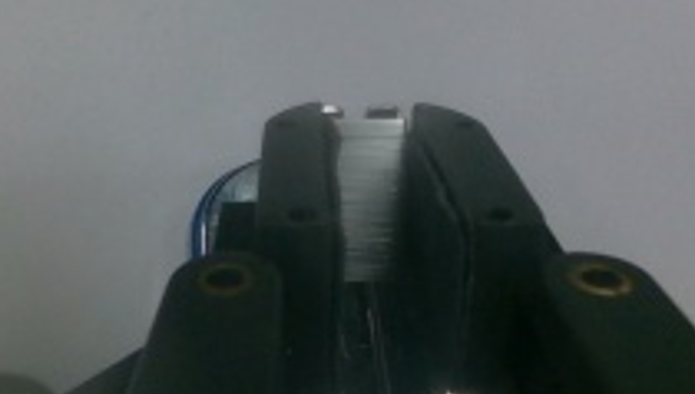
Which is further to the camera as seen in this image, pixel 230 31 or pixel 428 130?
pixel 230 31

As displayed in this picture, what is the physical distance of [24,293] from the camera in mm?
139

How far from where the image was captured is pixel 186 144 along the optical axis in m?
0.154

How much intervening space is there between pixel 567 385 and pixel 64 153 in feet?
0.394

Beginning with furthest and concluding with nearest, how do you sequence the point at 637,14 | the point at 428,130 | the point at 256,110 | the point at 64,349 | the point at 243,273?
the point at 637,14
the point at 256,110
the point at 64,349
the point at 428,130
the point at 243,273

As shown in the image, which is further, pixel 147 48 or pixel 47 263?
pixel 147 48

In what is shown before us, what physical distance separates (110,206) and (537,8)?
0.113 metres

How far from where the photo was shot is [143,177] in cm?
15.0

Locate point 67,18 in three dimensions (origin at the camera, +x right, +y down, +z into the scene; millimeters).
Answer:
(-67, -42, 164)

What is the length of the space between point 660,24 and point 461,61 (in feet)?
0.174

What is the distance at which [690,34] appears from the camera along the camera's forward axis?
0.180 metres

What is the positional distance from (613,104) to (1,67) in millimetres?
141

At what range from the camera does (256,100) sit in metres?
0.160

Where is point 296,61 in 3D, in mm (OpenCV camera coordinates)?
(-12, -32, 165)

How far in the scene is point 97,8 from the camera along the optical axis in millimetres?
166

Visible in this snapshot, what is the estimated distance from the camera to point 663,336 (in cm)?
6.4

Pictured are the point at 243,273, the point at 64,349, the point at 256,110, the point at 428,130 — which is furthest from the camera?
the point at 256,110

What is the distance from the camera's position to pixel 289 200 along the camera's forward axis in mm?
80

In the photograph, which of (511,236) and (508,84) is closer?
(511,236)

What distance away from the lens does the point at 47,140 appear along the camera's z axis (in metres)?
0.152

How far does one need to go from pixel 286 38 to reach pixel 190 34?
0.023m

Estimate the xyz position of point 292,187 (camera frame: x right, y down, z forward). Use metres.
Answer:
(-0.006, -0.001, 0.082)
